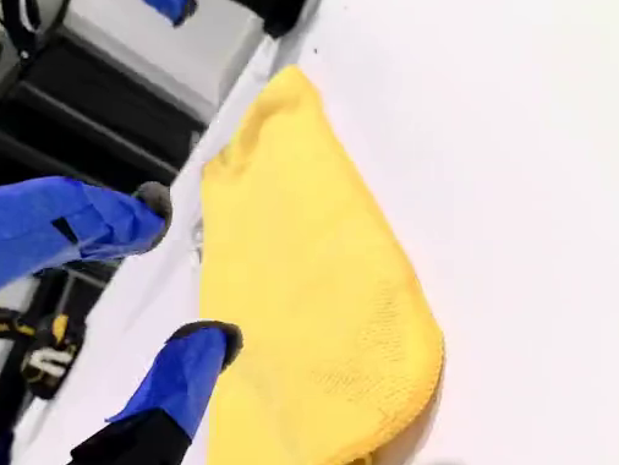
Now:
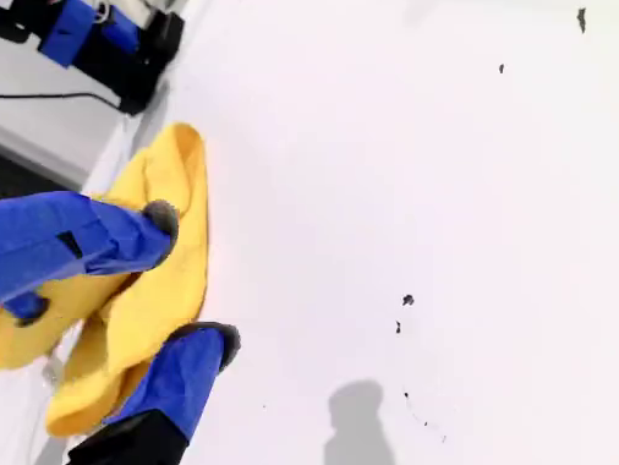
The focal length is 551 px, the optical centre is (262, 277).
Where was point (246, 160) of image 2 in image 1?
[408, 101]
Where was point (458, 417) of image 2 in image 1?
out of view
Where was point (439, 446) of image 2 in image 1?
out of view
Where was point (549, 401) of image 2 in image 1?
out of view
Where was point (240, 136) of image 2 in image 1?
[400, 73]
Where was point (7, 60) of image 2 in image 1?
out of view
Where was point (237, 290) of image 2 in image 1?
[396, 242]
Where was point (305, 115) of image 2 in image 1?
[488, 53]
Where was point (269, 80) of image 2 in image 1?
[439, 10]
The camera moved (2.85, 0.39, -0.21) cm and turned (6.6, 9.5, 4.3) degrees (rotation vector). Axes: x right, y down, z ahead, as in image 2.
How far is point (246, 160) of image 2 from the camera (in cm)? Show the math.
Match in image 1: (408, 101)
Lens distortion: small
Corrected for the turn = (408, 101) rotated by (-6.6, -9.5, -4.3) degrees = (300, 166)
Disparity in x = 300 - 246 = 54 px
Pixels from centre = 300 - 262 = 38 px
Depth = (focal length × move right - pixels from centre × move ahead) / disparity = (551 × 2.85 - 38 × (-0.21)) / 54 = (1570.35 - (-7.98)) / 54 = 1578.33 / 54 = 29.2 cm
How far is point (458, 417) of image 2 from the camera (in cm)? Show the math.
Match in image 1: out of view, so can't triangulate
Depth ≈ 13.6 cm
